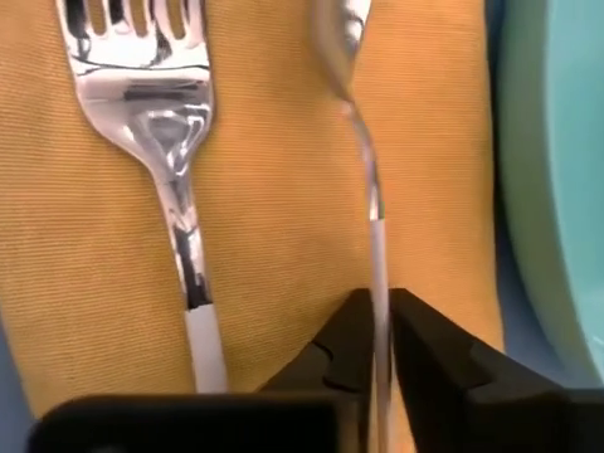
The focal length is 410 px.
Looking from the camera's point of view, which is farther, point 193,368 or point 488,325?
point 488,325

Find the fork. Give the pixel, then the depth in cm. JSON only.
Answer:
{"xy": [173, 165], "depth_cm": 8.5}

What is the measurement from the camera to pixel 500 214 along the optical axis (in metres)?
0.121

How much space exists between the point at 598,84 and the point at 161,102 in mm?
145

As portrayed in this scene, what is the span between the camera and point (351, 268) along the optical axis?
0.107 m

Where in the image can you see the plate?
[587,189]

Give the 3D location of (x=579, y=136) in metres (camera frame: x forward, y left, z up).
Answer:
(0.133, -0.097, 0.031)

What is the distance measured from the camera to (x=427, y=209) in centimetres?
11.3

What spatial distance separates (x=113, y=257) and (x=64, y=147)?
0.89 inches

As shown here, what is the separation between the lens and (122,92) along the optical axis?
8.1 centimetres

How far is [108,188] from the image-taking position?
0.084m

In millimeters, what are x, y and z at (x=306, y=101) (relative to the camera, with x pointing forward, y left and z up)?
(97, -1, 30)

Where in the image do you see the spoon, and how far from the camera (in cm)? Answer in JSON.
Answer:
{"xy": [379, 258], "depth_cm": 10.6}

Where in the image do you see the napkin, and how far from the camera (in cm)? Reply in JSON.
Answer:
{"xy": [273, 227], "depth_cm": 9.9}

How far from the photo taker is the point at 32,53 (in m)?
0.079

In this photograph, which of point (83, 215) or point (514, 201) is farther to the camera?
point (514, 201)

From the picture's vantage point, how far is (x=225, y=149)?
3.66 inches

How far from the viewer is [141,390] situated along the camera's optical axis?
0.285 feet

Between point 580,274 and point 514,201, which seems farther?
point 580,274

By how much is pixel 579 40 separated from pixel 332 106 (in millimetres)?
98
